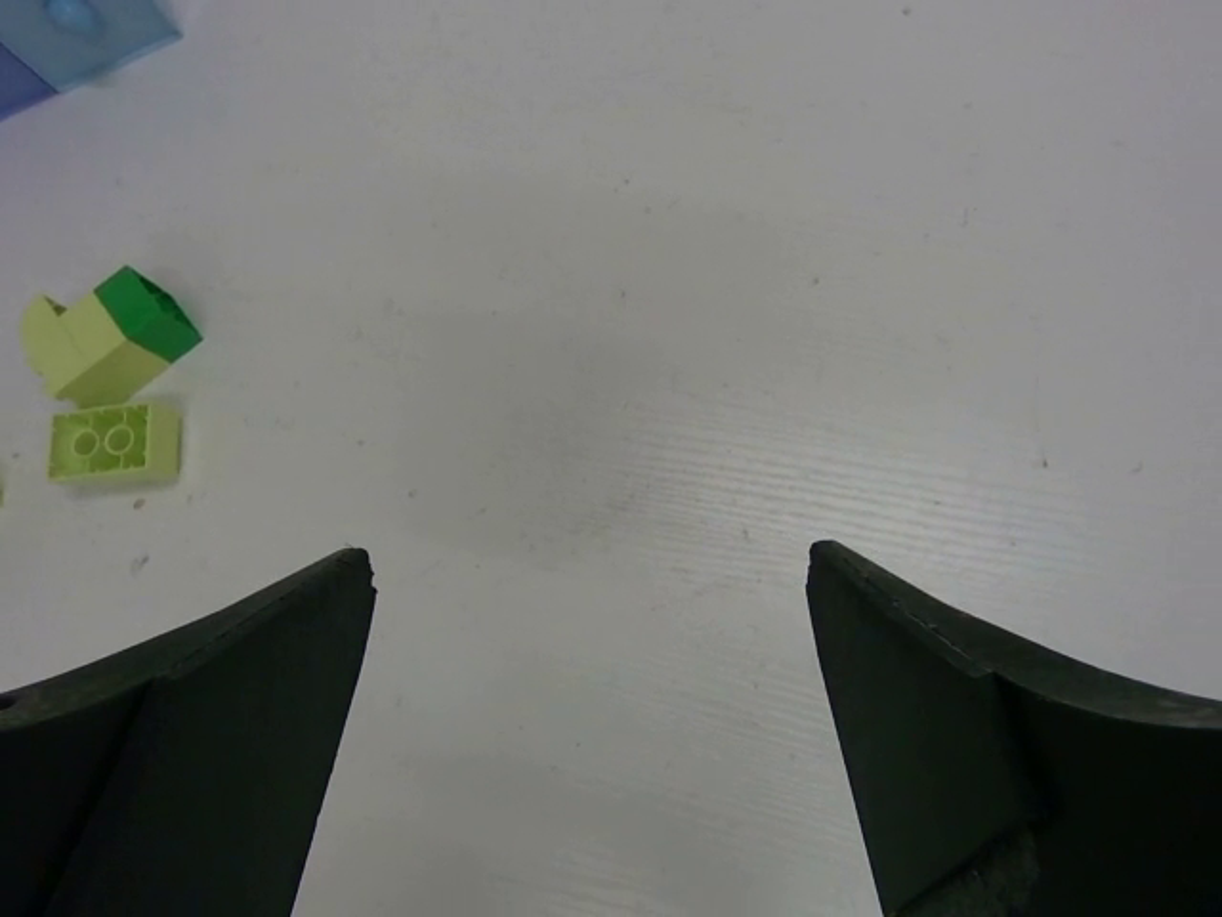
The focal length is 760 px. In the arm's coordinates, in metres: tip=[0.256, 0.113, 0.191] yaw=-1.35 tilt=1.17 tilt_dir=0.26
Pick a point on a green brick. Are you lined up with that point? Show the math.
Green brick: pixel (146, 314)
Going straight down, the gripper lands at: (640, 628)
Offset right in the picture ≈ -0.213 m
Offset up in the picture ≈ 0.136 m
Picture right, in the arm's axes = (cos(yaw), sin(yaw)) = (cos(-1.35), sin(-1.35)) = (0.219, -0.976)
Picture up, in the arm's axes = (-sin(yaw), cos(yaw)) = (0.976, 0.219)
Move = offset right × picture right + offset up × picture up = -0.213 × (0.219, -0.976) + 0.136 × (0.976, 0.219) = (0.086, 0.238) m
Target = tip + move = (0.256, 0.113) + (0.086, 0.238) = (0.342, 0.351) m
Length of the move = √(0.086² + 0.238²) = 0.253 m
Lined up (within 0.02 m)? 0.253 ≥ 0.02, so no
